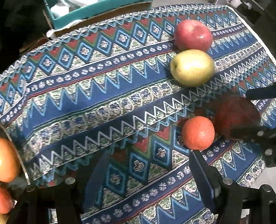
The patterned tablecloth seen at [106, 105] and the teal box seen at [104, 5]: which one is nearer to the camera?
patterned tablecloth
Using depth, how far is the patterned tablecloth seen at [106, 105] from the teal box seen at [104, 5] in mm? No need to be exact.
324
So how far away from us is pixel [265, 53] in this picture in mm? No need to be exact.
278
Now determine: pixel [184, 38] or pixel [64, 172], which is farther from the camera?
pixel [184, 38]
Tell me the distance from the camera to pixel [134, 89]. (Unit: mm) No need to be exact.
226
Work out how far pixel [64, 172] is from pixel [85, 111]. (Unit: mm) No need to be exact.
89
farther from camera: pixel [133, 61] or pixel [266, 96]?
pixel [133, 61]
Determine the distance from pixel [266, 96] to pixel [184, 38]. (Unit: mm) No need to be exact.
165
